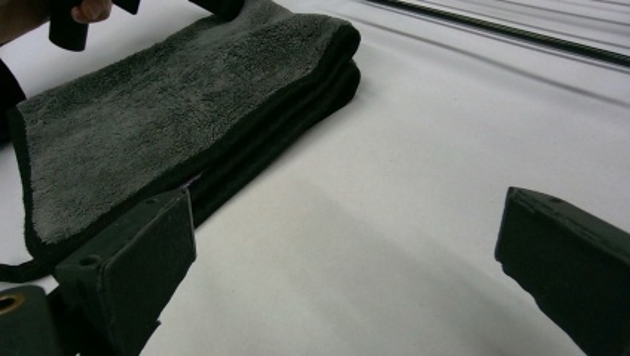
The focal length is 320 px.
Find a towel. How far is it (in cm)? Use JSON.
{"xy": [184, 116], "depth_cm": 18.5}
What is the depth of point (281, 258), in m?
0.143
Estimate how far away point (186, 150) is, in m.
0.168
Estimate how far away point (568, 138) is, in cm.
14.3
